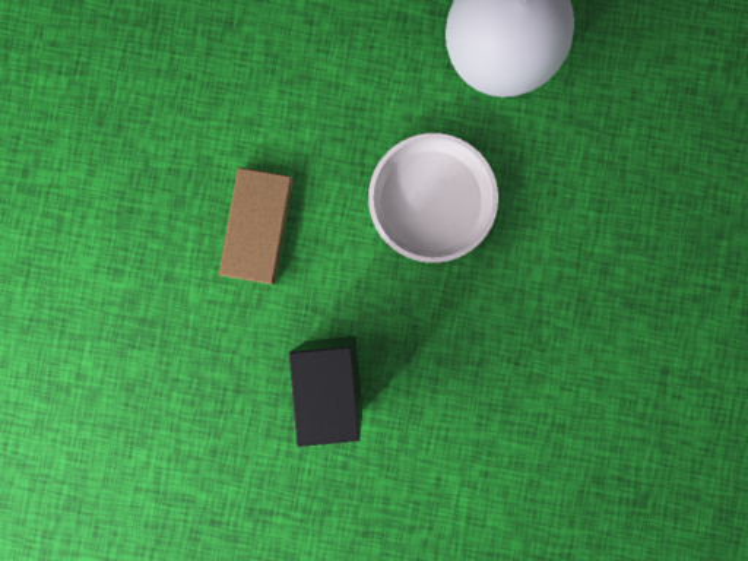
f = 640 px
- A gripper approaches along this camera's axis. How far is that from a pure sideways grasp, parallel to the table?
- 89°
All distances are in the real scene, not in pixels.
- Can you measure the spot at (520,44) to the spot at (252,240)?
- 17.5 centimetres
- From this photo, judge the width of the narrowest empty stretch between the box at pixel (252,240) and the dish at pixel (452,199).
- 4.5 centimetres
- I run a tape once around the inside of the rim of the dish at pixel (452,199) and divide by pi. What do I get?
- 6.7 centimetres
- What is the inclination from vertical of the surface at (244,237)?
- 90°
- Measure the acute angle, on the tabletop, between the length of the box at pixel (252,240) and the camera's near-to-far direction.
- 7°
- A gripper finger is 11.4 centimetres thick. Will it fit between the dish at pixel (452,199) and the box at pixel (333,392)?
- no
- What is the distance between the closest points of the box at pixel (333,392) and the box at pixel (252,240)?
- 3.7 centimetres
